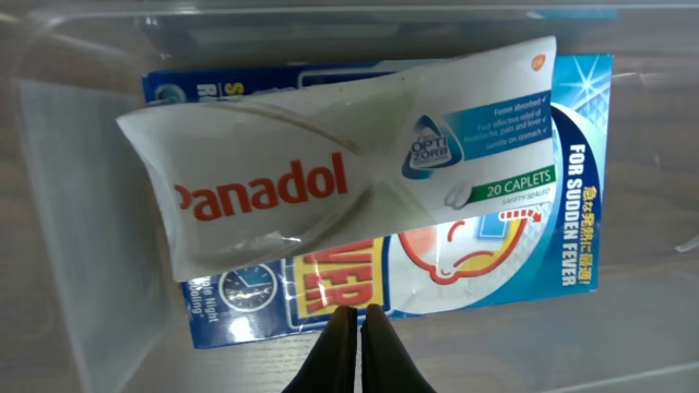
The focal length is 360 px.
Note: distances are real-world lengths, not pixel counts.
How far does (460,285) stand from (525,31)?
0.12 m

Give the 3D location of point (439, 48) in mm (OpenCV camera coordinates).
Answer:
(38, -64, 153)

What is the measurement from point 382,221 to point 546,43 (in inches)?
2.63

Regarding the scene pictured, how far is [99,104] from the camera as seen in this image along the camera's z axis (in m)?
0.14

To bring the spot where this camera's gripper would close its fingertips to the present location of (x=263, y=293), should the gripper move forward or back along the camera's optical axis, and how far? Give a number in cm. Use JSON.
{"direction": "forward", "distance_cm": 2.9}

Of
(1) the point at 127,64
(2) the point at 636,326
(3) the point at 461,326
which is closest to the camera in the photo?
(1) the point at 127,64

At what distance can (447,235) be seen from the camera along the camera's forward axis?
133 mm

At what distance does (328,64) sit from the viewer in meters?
0.12

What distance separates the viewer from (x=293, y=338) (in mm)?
170

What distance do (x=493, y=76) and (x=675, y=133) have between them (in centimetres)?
15.5

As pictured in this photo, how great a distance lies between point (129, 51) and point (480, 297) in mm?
167

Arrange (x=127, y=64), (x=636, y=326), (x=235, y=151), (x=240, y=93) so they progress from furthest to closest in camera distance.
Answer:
1. (x=636, y=326)
2. (x=127, y=64)
3. (x=240, y=93)
4. (x=235, y=151)

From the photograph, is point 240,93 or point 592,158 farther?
point 592,158

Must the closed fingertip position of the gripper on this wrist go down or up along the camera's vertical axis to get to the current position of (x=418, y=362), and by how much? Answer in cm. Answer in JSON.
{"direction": "down", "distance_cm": 5.5}

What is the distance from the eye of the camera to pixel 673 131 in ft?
0.60

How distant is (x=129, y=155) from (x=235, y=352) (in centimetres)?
10.1

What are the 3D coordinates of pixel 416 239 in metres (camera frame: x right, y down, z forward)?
(0.024, 0.016, 0.130)

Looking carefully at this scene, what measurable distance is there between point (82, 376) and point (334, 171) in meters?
0.16

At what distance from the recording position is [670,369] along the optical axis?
0.726 ft

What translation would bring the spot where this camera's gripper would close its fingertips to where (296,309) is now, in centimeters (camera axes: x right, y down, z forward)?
(-1.9, 0.7, 3.2)

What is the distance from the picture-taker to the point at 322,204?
0.10 metres

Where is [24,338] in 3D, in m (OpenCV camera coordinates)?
(-0.143, 0.062, 0.154)

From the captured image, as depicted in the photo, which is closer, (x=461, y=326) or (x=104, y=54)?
(x=104, y=54)

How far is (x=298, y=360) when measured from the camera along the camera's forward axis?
0.572 ft

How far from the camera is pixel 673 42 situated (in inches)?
6.75

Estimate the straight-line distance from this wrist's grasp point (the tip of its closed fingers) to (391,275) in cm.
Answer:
4.0

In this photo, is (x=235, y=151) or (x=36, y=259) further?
(x=36, y=259)
